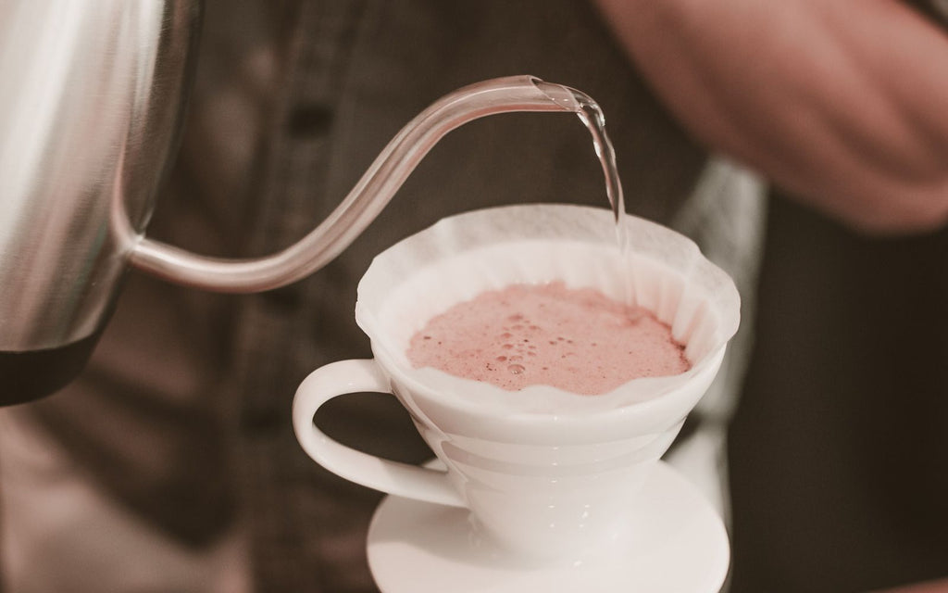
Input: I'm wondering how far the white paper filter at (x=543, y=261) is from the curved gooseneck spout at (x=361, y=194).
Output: About 74 mm
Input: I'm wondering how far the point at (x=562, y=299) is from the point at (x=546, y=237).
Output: About 22 mm
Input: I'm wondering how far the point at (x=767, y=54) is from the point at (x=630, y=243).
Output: About 172 mm
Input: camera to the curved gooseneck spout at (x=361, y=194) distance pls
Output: About 397 mm
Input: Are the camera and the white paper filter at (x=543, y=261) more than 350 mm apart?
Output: Yes
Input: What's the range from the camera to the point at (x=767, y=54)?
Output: About 560 mm
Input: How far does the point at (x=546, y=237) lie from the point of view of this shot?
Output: About 442 mm
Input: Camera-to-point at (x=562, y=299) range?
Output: About 435 mm
